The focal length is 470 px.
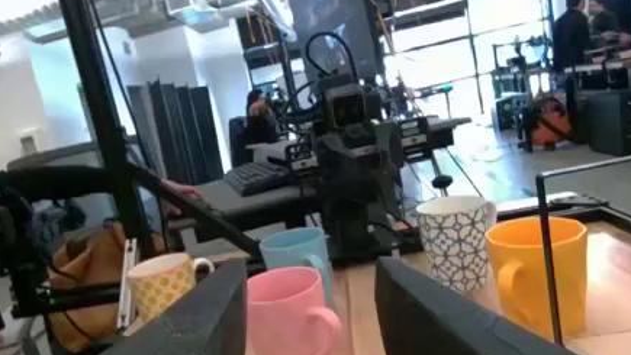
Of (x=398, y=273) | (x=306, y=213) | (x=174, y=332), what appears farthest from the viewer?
(x=306, y=213)

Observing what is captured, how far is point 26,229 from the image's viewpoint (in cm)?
81.4

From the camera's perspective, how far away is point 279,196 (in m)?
1.147

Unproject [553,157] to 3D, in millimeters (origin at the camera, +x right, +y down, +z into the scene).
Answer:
(2244, -187, 4645)

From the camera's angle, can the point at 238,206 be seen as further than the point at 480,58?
No

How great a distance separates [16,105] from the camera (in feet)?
13.169

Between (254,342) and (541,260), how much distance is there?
0.281 metres

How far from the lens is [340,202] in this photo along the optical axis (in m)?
0.762

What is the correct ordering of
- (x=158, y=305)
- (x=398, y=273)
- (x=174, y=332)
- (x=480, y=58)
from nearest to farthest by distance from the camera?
(x=174, y=332), (x=398, y=273), (x=158, y=305), (x=480, y=58)

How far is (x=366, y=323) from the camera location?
1.809 ft

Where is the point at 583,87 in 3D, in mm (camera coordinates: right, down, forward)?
(2582, -865, 4774)

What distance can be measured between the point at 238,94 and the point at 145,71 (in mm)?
964

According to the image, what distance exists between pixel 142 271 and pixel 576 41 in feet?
17.294

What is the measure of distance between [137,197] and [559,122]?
196.53 inches

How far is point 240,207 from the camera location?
1.120 m

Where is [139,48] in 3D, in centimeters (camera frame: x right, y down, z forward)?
(-176.9, -129.6, 459.3)

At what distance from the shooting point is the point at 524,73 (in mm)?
5064

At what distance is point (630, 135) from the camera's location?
4270 millimetres

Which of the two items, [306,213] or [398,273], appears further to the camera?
[306,213]

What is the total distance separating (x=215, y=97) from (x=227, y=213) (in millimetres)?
3940

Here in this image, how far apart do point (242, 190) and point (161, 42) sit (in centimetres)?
387.0

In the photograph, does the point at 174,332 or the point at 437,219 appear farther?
the point at 437,219

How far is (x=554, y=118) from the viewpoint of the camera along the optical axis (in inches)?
193.66
